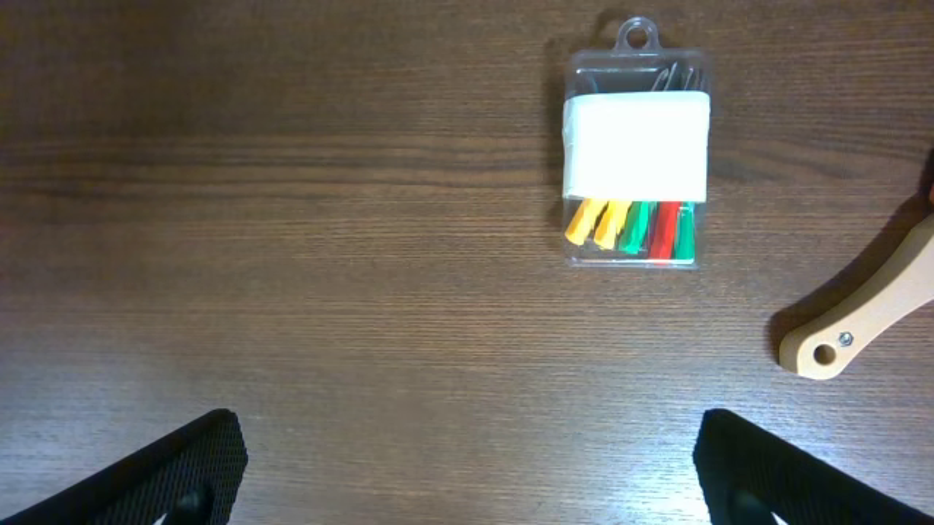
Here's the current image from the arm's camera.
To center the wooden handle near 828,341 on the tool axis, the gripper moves 7in to the right and 3in down.
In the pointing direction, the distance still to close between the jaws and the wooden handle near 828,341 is 5in.
